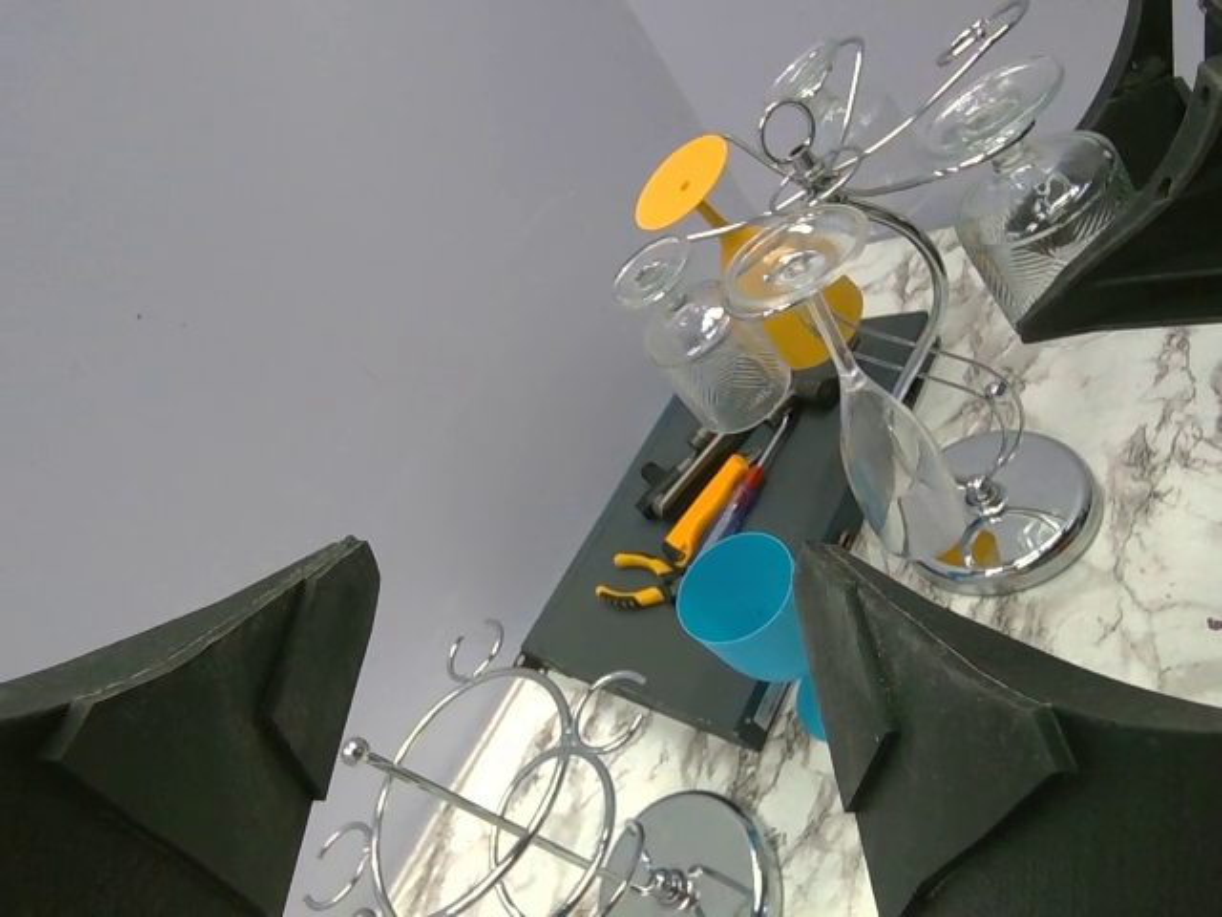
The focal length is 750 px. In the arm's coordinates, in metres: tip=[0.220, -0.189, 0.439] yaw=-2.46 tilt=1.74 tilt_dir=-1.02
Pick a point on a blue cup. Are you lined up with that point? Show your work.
Blue cup: pixel (736, 593)
Going straight down, the gripper lands: below the image
Offset right in the image: about -0.092 m
Offset up in the image: about 0.253 m
Image right, in the arm's axes = (cos(yaw), sin(yaw)) = (cos(-2.46), sin(-2.46)) = (-0.777, -0.630)
Image up, in the arm's axes = (-sin(yaw), cos(yaw)) = (0.630, -0.777)
Move = offset right * image right + offset up * image up = -0.092 * (-0.777, -0.630) + 0.253 * (0.630, -0.777) = (0.231, -0.139) m
Goal = tip + move = (0.220, -0.189) + (0.231, -0.139) = (0.451, -0.328) m
Distance to move = sqrt(0.231^2 + (-0.139)^2) = 0.270 m
Lined up (within 0.02 m)? 0.270 >= 0.02, so no
